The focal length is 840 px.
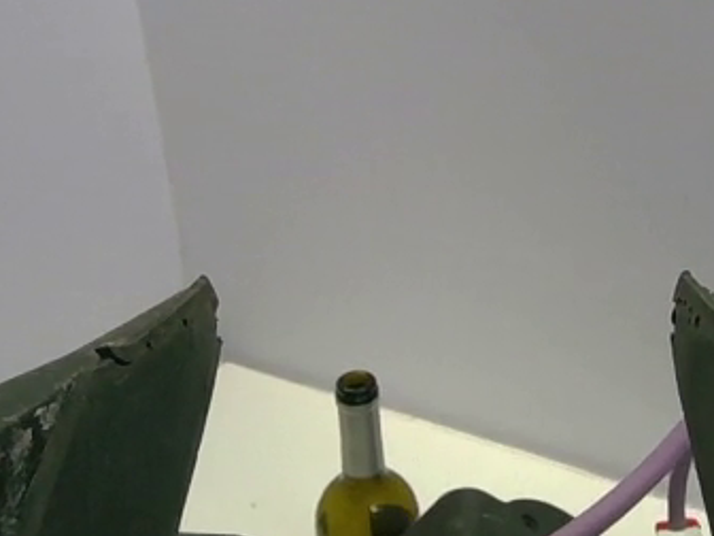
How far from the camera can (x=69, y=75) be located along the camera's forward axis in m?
0.963

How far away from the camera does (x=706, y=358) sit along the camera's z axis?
4.77 inches

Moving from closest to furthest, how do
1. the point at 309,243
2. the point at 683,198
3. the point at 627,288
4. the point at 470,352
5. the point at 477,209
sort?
the point at 683,198 < the point at 627,288 < the point at 477,209 < the point at 470,352 < the point at 309,243

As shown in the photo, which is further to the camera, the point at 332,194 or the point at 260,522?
the point at 332,194

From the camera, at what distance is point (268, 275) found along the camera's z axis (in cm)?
107.5

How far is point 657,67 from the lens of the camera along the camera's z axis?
68.2 centimetres

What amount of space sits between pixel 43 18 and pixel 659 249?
68.5cm

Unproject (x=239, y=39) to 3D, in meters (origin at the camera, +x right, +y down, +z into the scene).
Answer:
(-0.131, -0.258, 0.949)

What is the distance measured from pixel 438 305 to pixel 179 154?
1.291 ft

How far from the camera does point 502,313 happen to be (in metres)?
0.885

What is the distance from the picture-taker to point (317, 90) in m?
0.912

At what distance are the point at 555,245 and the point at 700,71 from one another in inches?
8.96

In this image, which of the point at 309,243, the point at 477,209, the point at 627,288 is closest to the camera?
the point at 627,288

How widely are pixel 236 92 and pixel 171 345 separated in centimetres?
88.4

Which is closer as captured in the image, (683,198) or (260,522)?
(683,198)

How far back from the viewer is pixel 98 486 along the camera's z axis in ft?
0.365

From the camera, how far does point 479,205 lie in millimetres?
848

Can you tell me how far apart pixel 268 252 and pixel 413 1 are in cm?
38.8

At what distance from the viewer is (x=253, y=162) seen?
1.012m

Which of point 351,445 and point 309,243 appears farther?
point 309,243

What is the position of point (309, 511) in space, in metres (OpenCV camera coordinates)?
(-0.045, 0.245, 0.885)

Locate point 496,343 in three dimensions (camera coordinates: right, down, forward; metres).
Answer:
(0.152, 0.081, 0.905)
